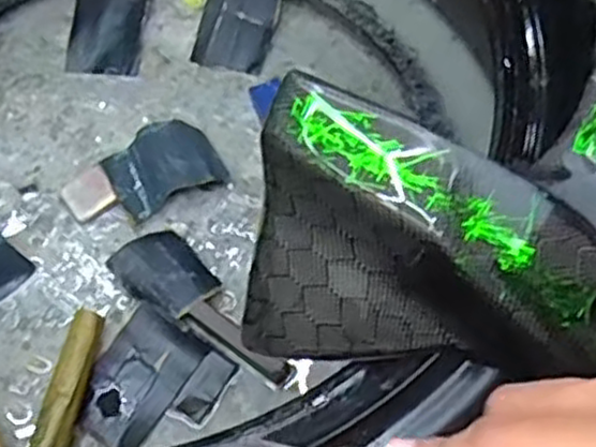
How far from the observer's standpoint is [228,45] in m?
0.762

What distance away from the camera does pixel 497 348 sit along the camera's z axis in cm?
37.5

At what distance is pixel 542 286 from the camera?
34.7cm

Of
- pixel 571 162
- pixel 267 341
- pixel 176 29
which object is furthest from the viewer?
pixel 176 29

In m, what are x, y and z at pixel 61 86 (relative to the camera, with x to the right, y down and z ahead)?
(-0.229, -0.133, 0.749)

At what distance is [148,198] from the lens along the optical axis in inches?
26.47

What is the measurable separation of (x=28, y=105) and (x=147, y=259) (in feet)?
0.694

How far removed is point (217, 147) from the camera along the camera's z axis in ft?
2.388

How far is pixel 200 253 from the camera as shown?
2.231ft

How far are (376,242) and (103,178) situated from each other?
0.398m

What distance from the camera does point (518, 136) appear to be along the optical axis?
1.506ft

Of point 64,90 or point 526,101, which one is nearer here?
point 526,101

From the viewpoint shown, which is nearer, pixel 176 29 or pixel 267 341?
pixel 267 341

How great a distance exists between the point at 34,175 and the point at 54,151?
29 mm

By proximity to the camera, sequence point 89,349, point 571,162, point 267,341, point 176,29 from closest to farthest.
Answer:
point 571,162 < point 267,341 < point 89,349 < point 176,29

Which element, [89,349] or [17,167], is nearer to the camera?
[89,349]

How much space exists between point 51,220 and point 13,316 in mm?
91

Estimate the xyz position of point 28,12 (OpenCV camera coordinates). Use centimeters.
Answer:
(-27.3, -21.4, 78.2)

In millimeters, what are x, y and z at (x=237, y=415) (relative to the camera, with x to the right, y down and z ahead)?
(-48, 153, 628)

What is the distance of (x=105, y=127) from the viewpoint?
0.734 m

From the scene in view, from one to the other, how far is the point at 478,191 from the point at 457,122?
376mm

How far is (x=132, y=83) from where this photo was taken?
753 mm

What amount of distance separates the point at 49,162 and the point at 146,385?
0.756ft
